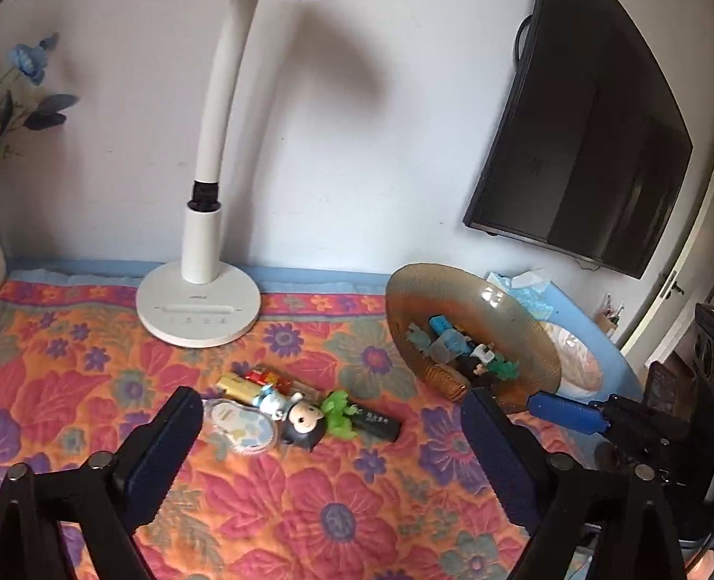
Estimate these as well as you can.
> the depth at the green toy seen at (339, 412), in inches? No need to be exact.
12 in
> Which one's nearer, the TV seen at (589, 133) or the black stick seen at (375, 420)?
The black stick
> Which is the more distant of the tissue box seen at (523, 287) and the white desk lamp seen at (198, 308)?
The tissue box
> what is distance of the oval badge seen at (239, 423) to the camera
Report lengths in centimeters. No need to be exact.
26 cm
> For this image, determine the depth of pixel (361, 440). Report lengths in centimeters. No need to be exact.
30 cm
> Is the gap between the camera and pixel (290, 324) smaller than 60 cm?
Yes
